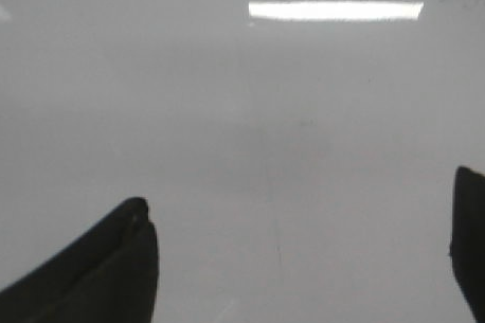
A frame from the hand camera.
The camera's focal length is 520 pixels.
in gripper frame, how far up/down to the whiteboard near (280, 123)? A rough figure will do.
It's 8cm down in the gripper's frame.
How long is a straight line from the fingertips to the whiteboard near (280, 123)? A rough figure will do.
Estimated at 26cm.
